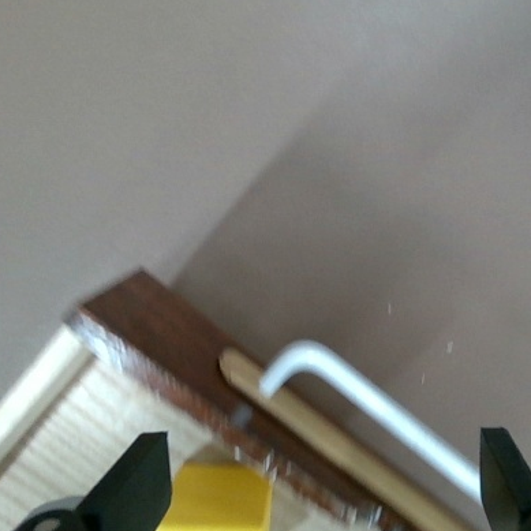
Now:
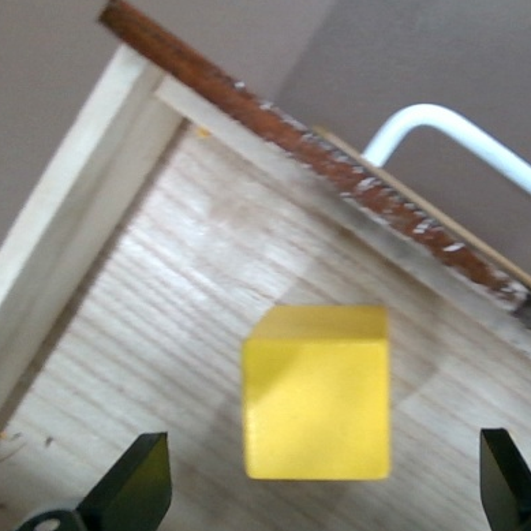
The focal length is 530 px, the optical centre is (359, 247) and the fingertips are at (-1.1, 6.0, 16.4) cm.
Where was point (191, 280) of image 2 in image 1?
[117, 439]
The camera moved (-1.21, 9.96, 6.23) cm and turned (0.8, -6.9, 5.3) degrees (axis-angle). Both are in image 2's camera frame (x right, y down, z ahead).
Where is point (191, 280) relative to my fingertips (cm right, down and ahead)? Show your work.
Same point in image 1: (117, 439)
Lens distortion: small
Without the rotation = (117, 439) rotated by (-0.8, 6.9, -5.3) degrees = (207, 457)
Shift in y = 457 - 280 = 177 px
Pixels from centre = 457 - 247 = 210 px
Depth = (focal length * move down - pixels from centre * move ahead) / shift = (530 * 9.96 - 210 * 6.23) / 177 = (5278.8 - 1308.3) / 177 = 3970.5 / 177 = 22.4 cm
Right of the camera = (x - centre x) * depth / focal length = (191 - 359) * 22.4 / 530 = -7.1 cm
Down from the camera = (y - centre y) * depth / focal length = (280 - 247) * 22.4 / 530 = 1.4 cm
Offset = (right, down, depth) - fingertips = (-7.1, 1.4, 22.4) - (-1.1, 6.0, 16.4) = (-6.0, -4.6, 6.0) cm
Is that point where the fingertips would close? no
